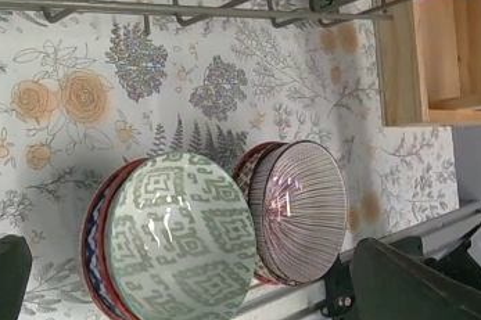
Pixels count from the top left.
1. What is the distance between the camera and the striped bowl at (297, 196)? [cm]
47.5 cm
